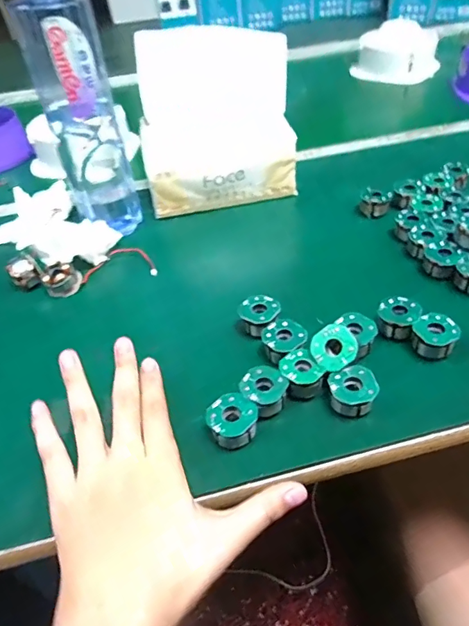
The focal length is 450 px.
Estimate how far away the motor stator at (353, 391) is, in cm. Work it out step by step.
Endpoints: (353, 364), (353, 418)
Real size ≈ 3.7 cm
Size in the image = 418 - 364 = 54 px
Distance = focal length · real size / size in the image = 450 · 3.7 / 54 = 30.8 cm
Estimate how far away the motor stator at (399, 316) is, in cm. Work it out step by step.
Endpoints: (376, 314), (422, 314)
Real size ≈ 3.5 cm
Size in the image = 422 - 376 = 46 px
Distance = focal length · real size / size in the image = 450 · 3.5 / 46 = 34.2 cm
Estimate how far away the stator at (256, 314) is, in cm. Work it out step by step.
Endpoints: (276, 300), (246, 333)
Real size ≈ 3.6 cm
Size in the image = √((276 - 246)² + (333 - 300)²) = 45 px
Distance = focal length · real size / size in the image = 450 · 3.6 / 45 = 36.0 cm
